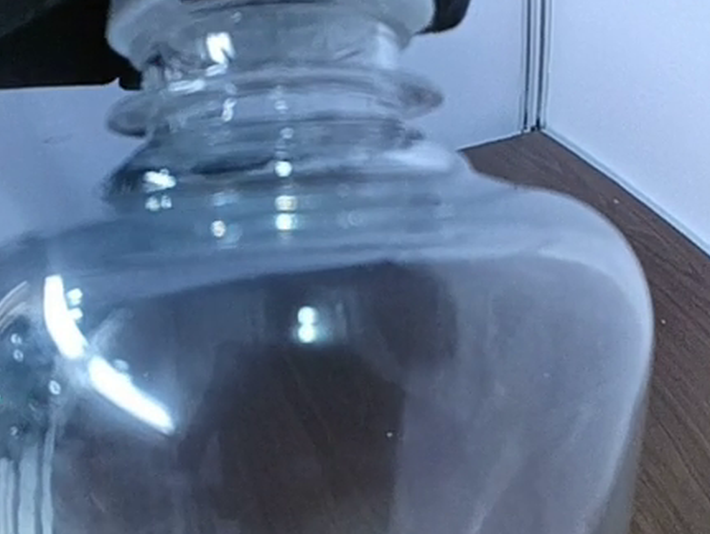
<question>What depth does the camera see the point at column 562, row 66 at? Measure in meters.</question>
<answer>The depth is 0.733 m.</answer>
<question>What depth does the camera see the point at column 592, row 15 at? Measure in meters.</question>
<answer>The depth is 0.642 m.</answer>
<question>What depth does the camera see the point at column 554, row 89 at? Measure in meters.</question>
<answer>The depth is 0.769 m.</answer>
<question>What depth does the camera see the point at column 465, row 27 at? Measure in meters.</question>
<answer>The depth is 0.721 m.</answer>
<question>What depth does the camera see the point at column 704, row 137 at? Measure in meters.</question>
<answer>The depth is 0.535 m.</answer>
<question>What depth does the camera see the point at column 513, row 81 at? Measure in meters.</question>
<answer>The depth is 0.797 m.</answer>
